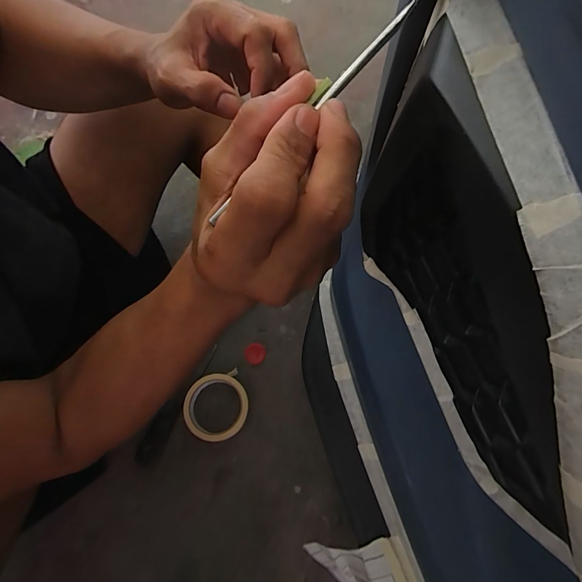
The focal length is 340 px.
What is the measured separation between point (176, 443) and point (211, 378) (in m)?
0.119

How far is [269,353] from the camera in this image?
0.572 meters

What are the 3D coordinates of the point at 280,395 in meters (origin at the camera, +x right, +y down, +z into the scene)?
(-0.016, 0.169, 0.552)

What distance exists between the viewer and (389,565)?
300 millimetres

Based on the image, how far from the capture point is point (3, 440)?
0.231 m

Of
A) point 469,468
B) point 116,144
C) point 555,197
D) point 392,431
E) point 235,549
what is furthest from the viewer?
point 235,549

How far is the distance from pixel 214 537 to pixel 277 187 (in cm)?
57.9

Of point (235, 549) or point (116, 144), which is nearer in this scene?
point (116, 144)

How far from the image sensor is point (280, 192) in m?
0.123

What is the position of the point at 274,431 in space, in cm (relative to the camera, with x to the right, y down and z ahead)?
(-2.7, 22.4, 54.3)

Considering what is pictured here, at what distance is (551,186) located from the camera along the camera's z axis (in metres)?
0.108

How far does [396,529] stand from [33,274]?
0.405 metres

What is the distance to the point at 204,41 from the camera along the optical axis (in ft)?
0.787

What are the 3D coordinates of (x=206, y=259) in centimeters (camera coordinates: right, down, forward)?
(-3.6, -1.4, 14.6)

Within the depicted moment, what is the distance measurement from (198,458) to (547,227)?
562 mm

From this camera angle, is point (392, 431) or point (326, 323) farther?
point (326, 323)

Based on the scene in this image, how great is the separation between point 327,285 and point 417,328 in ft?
0.399

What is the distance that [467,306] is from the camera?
25.9 centimetres

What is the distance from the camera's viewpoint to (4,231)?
0.282m

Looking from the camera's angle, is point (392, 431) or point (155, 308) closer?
point (155, 308)

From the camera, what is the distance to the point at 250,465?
20.82 inches

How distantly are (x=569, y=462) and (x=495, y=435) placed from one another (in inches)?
5.70

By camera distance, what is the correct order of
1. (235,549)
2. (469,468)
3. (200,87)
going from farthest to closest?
(235,549), (469,468), (200,87)
